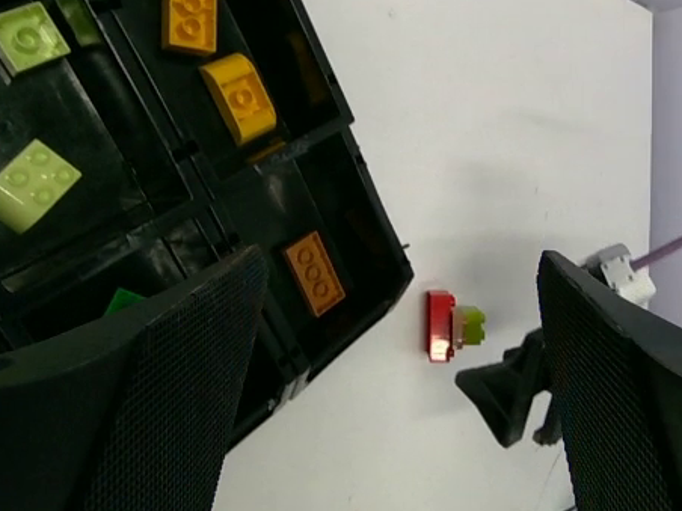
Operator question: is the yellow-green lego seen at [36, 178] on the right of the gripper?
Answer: No
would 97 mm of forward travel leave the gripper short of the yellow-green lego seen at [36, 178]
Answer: Yes
